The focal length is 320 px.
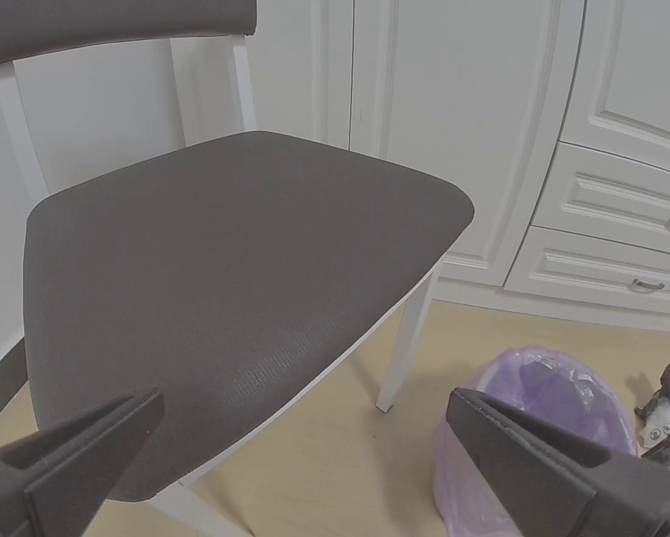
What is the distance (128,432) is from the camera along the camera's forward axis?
0.069 m

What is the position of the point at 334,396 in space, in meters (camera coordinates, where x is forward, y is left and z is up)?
(0.590, -0.001, -0.246)

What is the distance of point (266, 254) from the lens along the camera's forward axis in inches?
8.33

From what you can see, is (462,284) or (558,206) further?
(462,284)

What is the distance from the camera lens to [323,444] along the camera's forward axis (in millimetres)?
516

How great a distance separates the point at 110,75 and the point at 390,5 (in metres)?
0.674

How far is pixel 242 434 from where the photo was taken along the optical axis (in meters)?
0.134

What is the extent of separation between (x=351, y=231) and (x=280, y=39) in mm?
480

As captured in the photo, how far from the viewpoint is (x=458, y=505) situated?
31.6 centimetres

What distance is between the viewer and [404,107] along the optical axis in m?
0.531

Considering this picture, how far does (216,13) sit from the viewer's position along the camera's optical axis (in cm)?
33.5

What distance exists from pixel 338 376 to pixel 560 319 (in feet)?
2.033

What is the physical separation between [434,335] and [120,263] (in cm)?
67.3

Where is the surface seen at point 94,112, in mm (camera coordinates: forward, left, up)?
(570, 576, 368)

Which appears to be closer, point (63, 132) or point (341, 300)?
point (341, 300)

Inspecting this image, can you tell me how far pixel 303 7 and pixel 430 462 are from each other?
2.710 ft

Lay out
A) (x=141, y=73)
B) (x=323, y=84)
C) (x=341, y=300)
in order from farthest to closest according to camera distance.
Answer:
(x=141, y=73), (x=323, y=84), (x=341, y=300)

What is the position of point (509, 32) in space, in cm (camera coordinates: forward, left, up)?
(40.6, -30.4, 38.1)

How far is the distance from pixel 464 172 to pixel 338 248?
475 mm

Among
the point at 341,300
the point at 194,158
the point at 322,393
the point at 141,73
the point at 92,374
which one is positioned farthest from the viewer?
the point at 141,73

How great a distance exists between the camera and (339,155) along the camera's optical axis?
0.367 metres

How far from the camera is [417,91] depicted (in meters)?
0.507

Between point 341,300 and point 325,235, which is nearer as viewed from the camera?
point 341,300
